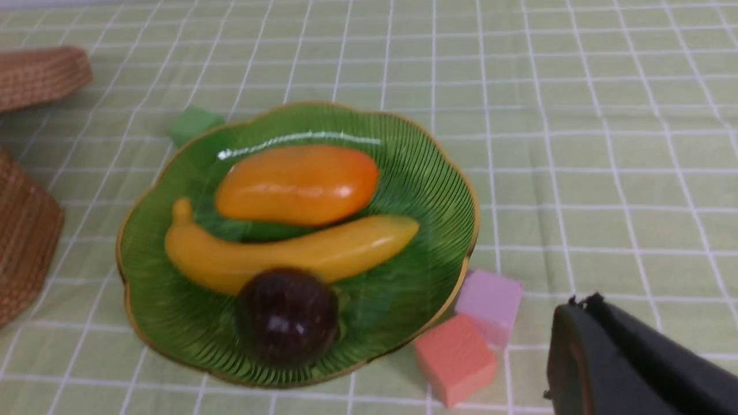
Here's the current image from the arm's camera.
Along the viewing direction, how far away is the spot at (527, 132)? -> 45.4 cm
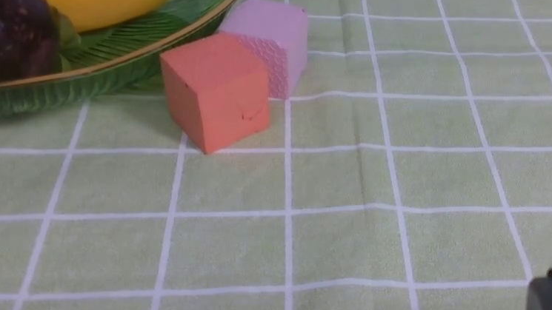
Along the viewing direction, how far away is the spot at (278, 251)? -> 27.2 cm
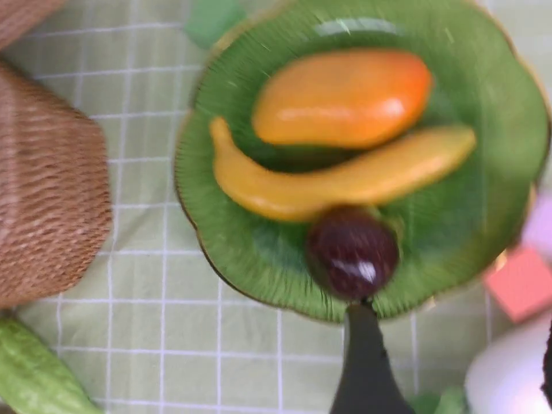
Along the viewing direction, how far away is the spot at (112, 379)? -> 42.2 cm
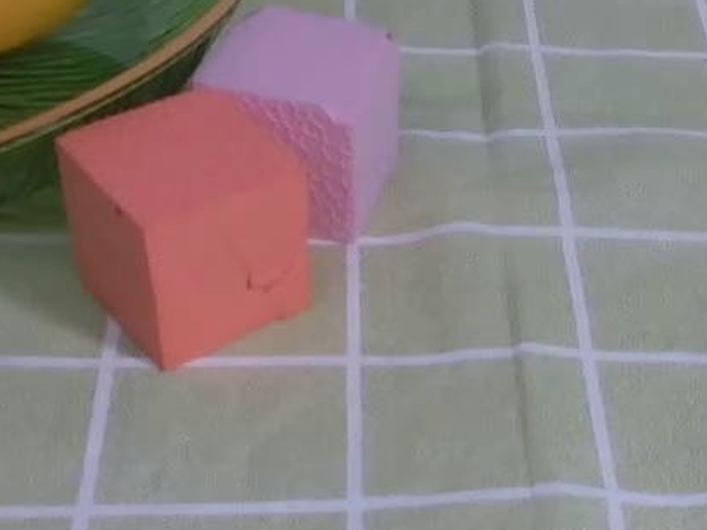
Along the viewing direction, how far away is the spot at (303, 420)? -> 30.3 cm
